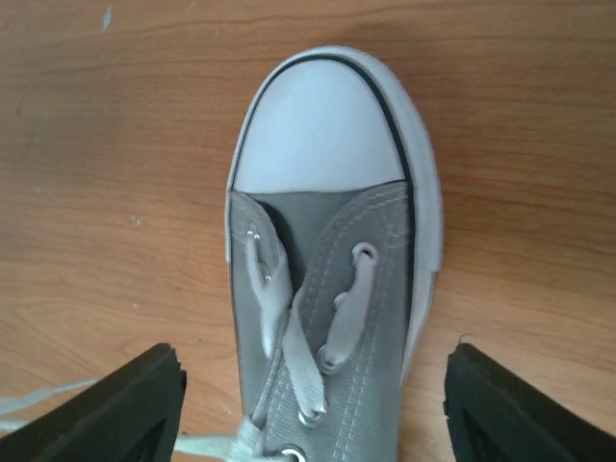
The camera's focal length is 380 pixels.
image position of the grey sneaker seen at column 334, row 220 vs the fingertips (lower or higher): Higher
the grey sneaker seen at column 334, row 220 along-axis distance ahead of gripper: 38mm
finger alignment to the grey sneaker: Right by 6mm / up by 23mm
